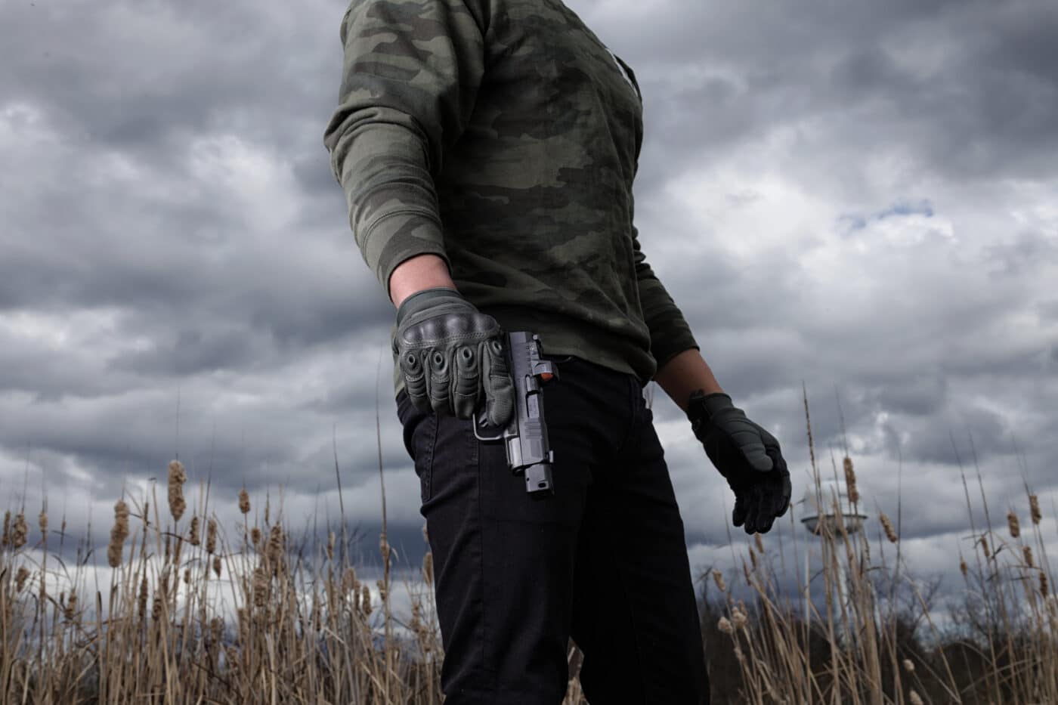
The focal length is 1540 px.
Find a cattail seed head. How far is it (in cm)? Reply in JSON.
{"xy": [119, 533], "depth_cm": 324.2}
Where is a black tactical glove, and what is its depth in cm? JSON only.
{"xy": [743, 459], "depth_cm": 222.9}
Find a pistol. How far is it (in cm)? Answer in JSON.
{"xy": [525, 415], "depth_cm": 174.5}
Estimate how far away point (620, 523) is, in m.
1.99
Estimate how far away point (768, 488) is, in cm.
225.5
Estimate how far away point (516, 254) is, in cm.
192.7
